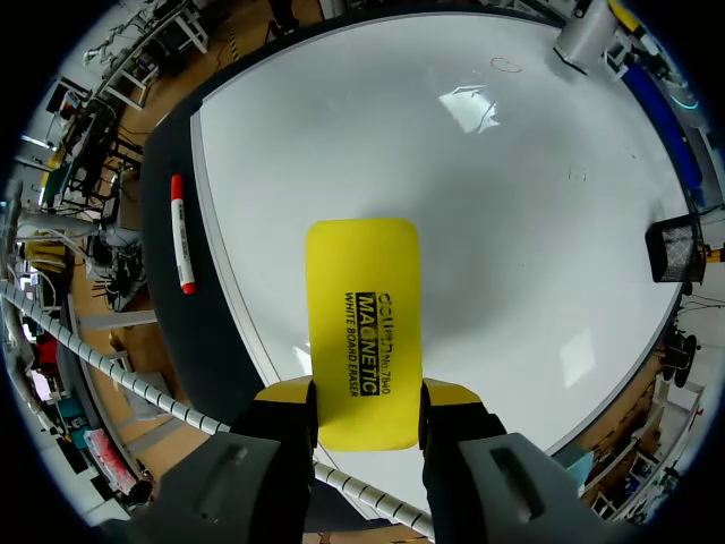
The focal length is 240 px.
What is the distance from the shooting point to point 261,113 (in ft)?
0.619

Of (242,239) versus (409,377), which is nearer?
(409,377)

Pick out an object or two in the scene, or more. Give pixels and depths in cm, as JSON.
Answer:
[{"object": "eraser", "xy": [364, 330], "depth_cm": 8.9}, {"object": "marker", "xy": [179, 232], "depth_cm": 18.7}]

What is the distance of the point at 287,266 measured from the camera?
180 millimetres

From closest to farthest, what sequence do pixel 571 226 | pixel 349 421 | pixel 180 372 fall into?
pixel 349 421 → pixel 571 226 → pixel 180 372

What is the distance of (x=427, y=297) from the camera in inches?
6.68

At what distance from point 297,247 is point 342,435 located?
138 mm

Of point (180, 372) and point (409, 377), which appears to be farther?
point (180, 372)

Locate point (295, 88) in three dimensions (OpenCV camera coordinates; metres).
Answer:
(-0.078, -0.200, 0.186)

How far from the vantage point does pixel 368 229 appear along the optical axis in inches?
3.66

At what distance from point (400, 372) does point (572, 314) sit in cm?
18.7

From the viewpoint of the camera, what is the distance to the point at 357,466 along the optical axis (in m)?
0.169

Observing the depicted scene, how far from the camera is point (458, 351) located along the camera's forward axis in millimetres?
166

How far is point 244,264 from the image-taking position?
0.183m

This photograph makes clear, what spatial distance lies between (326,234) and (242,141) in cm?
19.1

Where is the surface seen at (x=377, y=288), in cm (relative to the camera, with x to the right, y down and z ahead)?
(0.4, 0.4, 9.1)

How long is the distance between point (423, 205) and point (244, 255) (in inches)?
5.97

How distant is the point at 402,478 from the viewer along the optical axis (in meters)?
0.165
